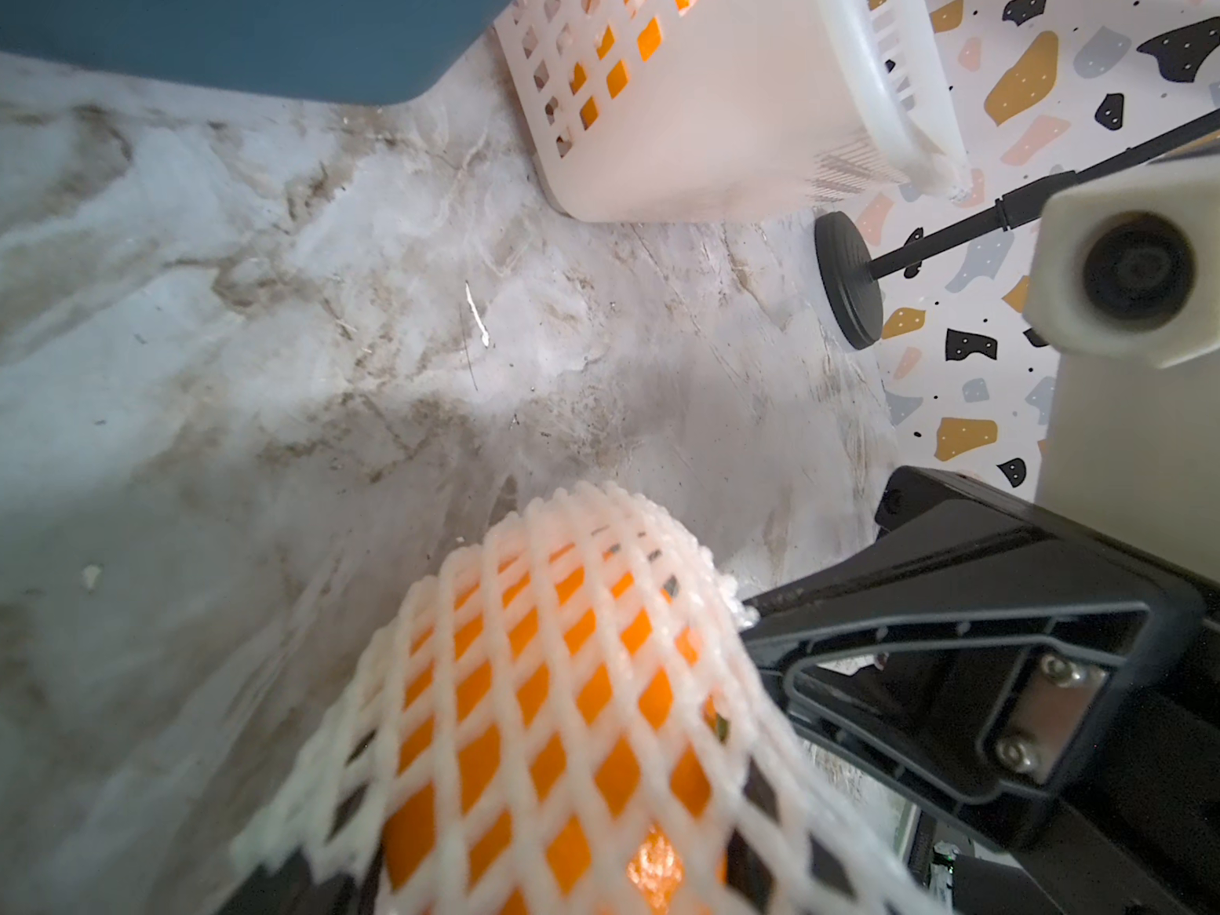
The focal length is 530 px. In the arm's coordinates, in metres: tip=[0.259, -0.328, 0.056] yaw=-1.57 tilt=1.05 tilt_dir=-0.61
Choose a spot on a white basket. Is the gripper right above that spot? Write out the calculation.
White basket: pixel (710, 92)
Where the gripper would land: (424, 737)
Gap right in the picture ≈ 0.022 m
Gap up in the picture ≈ 0.139 m
Picture right, in the arm's axes = (cos(yaw), sin(yaw)) = (cos(-1.57), sin(-1.57)) = (0.001, -1.000)
Picture up, in the arm's axes = (-sin(yaw), cos(yaw)) = (1.000, 0.001)
Move = gap right · picture right + gap up · picture up = 0.022 · (0.001, -1.000) + 0.139 · (1.000, 0.001) = (0.139, -0.022) m
Goal = tip + move = (0.259, -0.328) + (0.139, -0.022) = (0.398, -0.350) m
Length of the move = √(0.139² + (-0.022)²) = 0.141 m
Lined up (within 0.02 m)? 0.141 ≥ 0.02, so no
